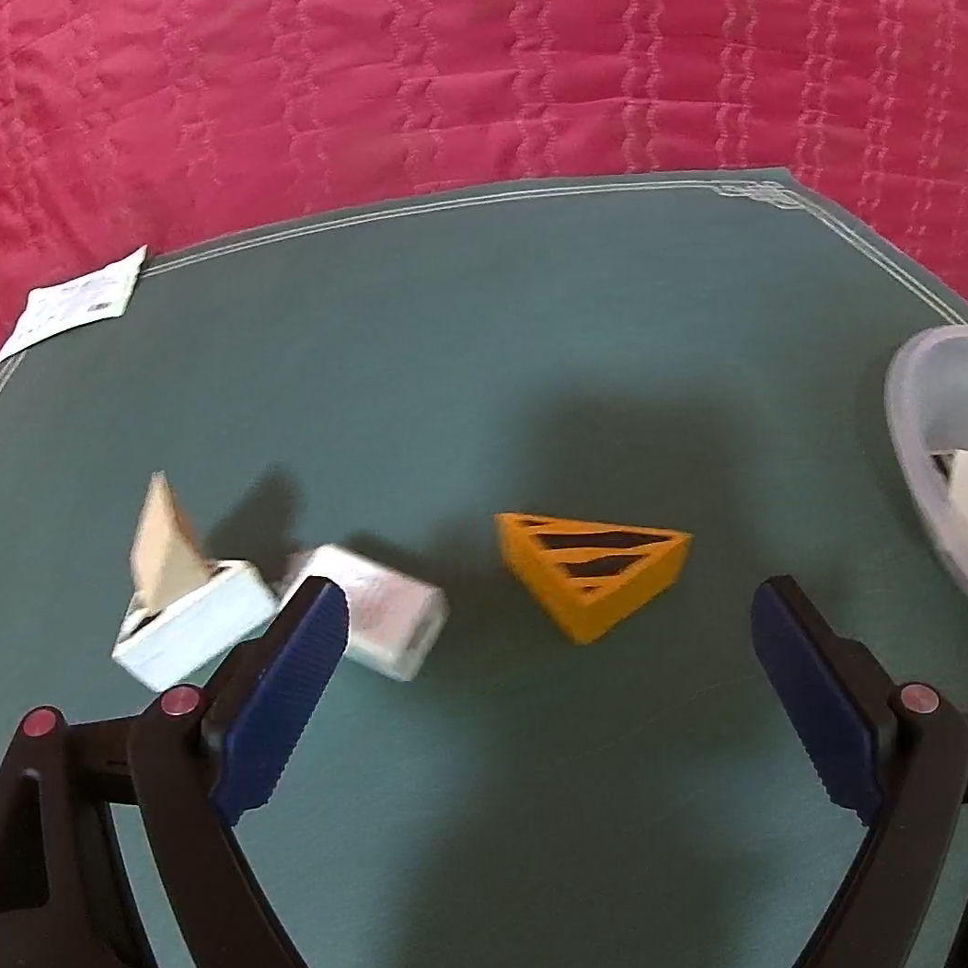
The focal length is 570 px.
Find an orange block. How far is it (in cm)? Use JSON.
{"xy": [587, 572], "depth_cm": 15.9}
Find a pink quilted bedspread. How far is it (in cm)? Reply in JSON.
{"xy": [163, 12], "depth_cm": 29.1}
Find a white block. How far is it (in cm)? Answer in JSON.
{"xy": [398, 614], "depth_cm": 15.7}
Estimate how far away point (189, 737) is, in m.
0.058
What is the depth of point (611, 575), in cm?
15.8
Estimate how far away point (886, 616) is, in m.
0.172
